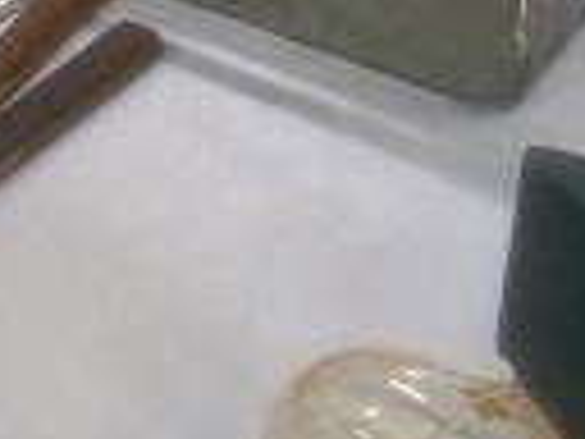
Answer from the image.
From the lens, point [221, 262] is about 24.1 cm away.
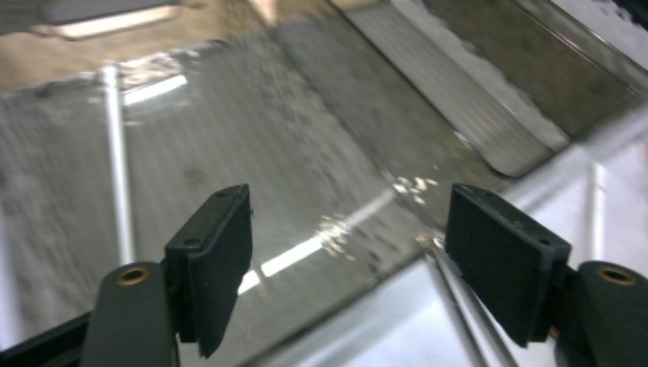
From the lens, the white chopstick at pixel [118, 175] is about 21.9 cm away.
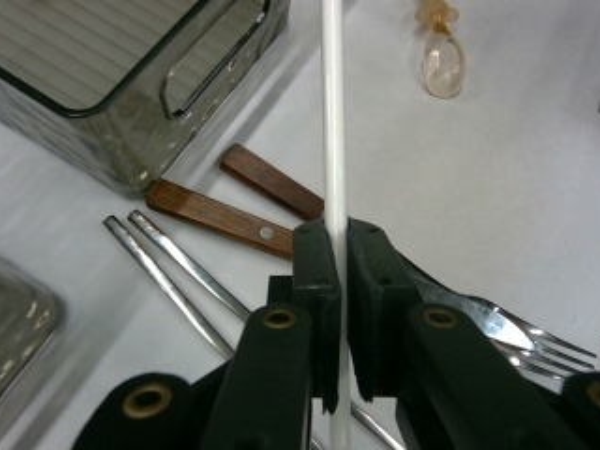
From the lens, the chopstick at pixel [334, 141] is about 9.3 cm away.
